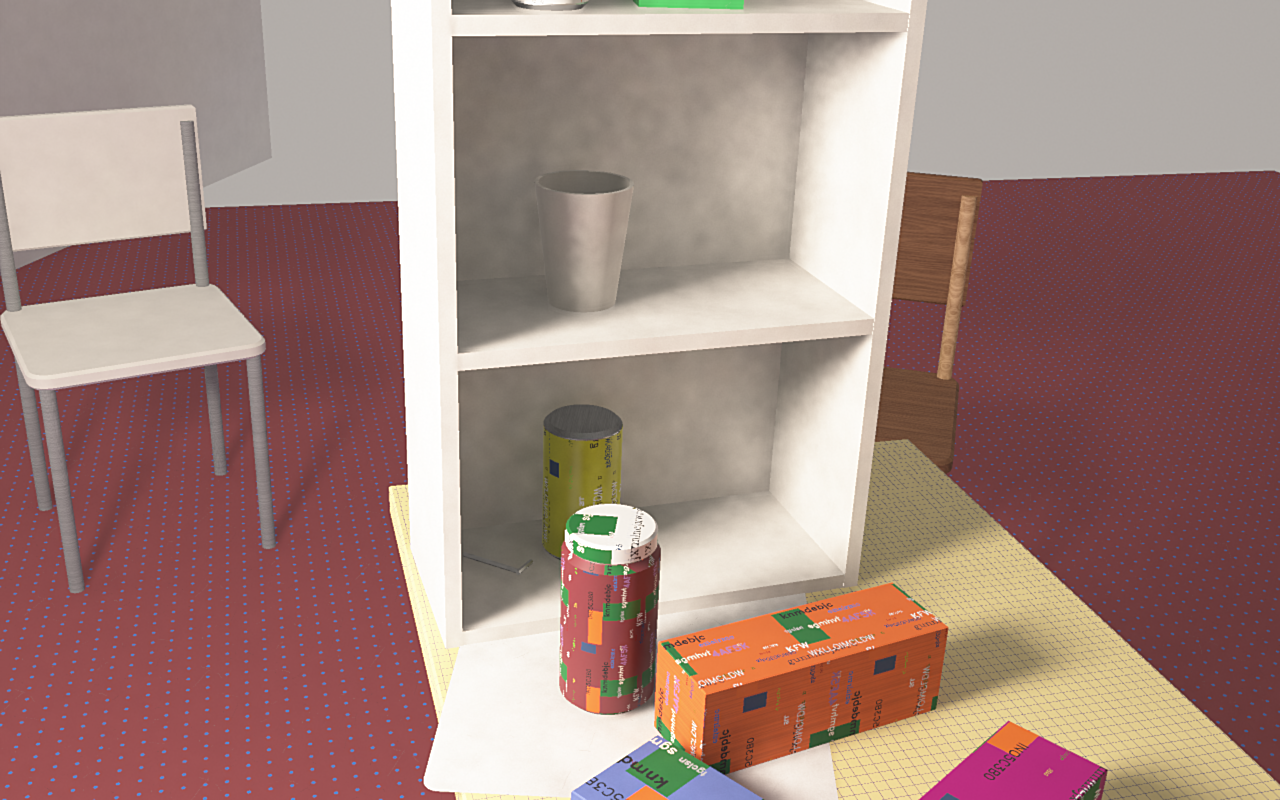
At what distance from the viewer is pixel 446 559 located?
3.256 ft

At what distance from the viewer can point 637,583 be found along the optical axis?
910 mm

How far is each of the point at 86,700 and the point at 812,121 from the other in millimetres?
1781

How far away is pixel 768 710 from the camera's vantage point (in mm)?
893

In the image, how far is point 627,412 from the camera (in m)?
1.177

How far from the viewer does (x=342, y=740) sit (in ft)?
7.265

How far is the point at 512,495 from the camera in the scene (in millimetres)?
1173

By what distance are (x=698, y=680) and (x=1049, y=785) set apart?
0.226m

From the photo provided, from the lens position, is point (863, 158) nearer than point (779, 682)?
No

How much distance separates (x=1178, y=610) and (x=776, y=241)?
6.246 feet

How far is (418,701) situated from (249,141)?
3.970m

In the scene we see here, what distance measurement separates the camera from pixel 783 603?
3.613ft

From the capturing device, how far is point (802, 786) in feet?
2.923

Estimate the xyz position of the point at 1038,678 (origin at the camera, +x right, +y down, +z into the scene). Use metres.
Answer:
(0.306, 0.214, 1.017)

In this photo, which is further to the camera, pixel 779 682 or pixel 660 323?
pixel 660 323

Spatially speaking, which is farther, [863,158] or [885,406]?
[885,406]

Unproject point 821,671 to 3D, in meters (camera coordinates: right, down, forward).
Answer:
(0.124, 0.185, 0.903)
